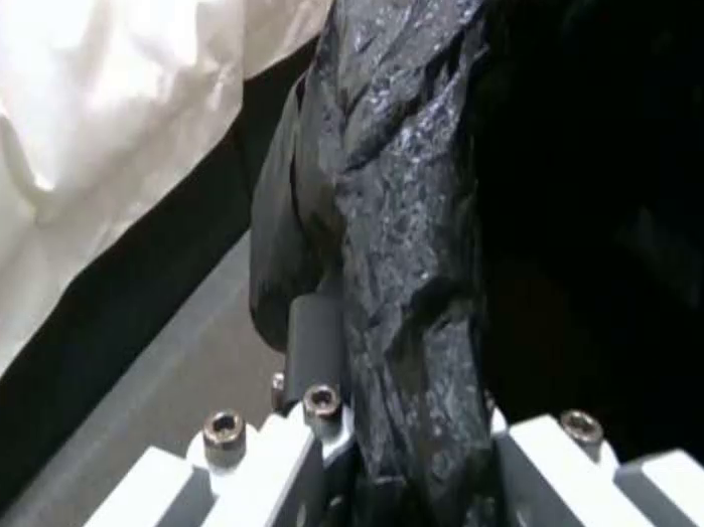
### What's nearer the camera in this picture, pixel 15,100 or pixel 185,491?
Pixel 185,491.

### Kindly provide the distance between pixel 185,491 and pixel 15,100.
9.7 inches.

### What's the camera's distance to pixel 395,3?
4.2 inches.

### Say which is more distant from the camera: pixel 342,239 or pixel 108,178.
Pixel 108,178.

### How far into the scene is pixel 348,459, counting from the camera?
3.8 inches.

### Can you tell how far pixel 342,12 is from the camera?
4.5 inches.

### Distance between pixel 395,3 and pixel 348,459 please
2.9 inches.

